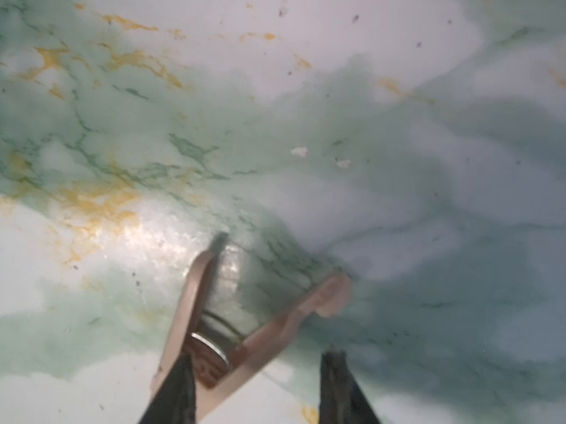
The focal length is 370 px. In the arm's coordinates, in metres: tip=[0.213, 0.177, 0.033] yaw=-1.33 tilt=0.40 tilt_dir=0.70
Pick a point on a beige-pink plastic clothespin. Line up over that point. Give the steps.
Beige-pink plastic clothespin: at (292, 314)
Going straight down, the gripper lands at: (261, 328)
Offset right in the picture ≈ 0.010 m
Offset up in the picture ≈ 0.006 m
Picture right, in the arm's axes = (cos(yaw), sin(yaw)) = (cos(-1.33), sin(-1.33)) = (0.238, -0.971)
Picture up, in the arm's axes = (-sin(yaw), cos(yaw)) = (0.971, 0.238)
Move = offset right × picture right + offset up × picture up = 0.010 × (0.238, -0.971) + 0.006 × (0.971, 0.238) = (0.008, -0.008) m
Goal = tip + move = (0.213, 0.177) + (0.008, -0.008) = (0.221, 0.169) m
Distance to move = √(0.008² + (-0.008)²) = 0.011 m
Lined up to begin with (within 0.02 m)? 0.011 < 0.02, so yes
